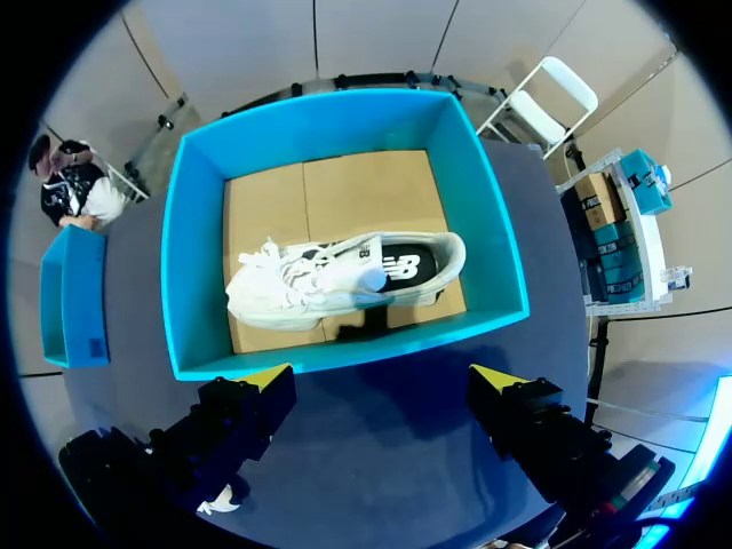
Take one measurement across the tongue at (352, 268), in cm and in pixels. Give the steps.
Real size ≈ 4.3 cm
Endpoints: (352, 247), (352, 291)
Apparent size = 291 − 247 = 44 px
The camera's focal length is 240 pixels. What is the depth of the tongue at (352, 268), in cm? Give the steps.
Depth = focal length × real size ÷ apparent size = 240 × 4.3 ÷ 44 = 23.5 cm
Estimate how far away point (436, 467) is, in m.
0.311
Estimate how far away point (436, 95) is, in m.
0.242
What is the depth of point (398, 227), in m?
0.353
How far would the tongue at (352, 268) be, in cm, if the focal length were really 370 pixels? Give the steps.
Depth = focal length × real size ÷ apparent size = 370 × 4.3 ÷ 44 = 36.2 cm
